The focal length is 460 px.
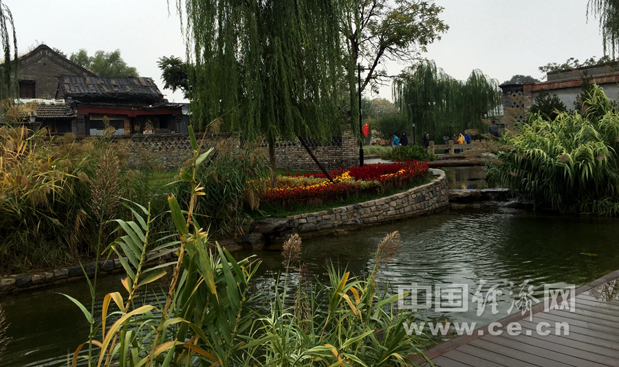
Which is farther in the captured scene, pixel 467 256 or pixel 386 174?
pixel 386 174

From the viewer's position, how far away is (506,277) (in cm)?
658

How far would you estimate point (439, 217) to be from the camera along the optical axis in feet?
40.5

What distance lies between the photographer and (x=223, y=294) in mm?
2227

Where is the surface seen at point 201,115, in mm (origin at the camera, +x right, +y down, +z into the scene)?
(-2674, -1672, 11414)

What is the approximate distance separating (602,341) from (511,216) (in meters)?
8.76

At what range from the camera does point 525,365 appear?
3.20 meters

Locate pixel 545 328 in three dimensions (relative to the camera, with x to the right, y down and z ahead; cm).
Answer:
(197, 121, 385)

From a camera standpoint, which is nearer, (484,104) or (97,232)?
(97,232)

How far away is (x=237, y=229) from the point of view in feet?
29.9

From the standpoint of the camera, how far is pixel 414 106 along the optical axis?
112 ft

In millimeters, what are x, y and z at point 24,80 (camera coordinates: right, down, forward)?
(-21309, -7737, 34562)

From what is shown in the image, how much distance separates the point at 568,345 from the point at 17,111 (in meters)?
8.22

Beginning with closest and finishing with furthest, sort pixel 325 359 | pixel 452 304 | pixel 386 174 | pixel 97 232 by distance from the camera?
pixel 325 359 < pixel 452 304 < pixel 97 232 < pixel 386 174

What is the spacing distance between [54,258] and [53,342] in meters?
2.65

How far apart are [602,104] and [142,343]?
540 inches

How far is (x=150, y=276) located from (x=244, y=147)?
8484mm

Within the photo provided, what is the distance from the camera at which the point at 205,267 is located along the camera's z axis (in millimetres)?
1701

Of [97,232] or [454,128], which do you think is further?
[454,128]

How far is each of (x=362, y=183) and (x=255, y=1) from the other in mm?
5198

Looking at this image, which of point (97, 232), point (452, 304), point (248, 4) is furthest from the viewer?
point (248, 4)

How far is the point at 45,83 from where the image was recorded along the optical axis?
1420 inches

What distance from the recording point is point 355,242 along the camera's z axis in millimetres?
9453
